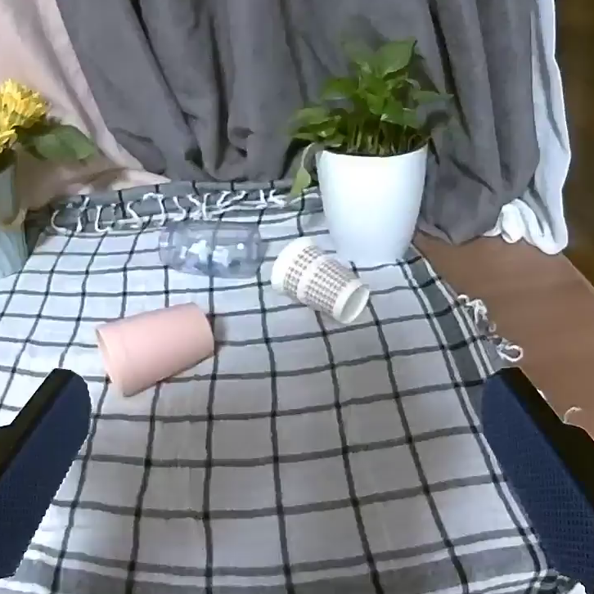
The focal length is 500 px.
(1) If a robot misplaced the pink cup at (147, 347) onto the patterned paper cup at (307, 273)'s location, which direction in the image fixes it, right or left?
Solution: Left.
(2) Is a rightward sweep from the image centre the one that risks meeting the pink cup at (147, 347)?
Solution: No.
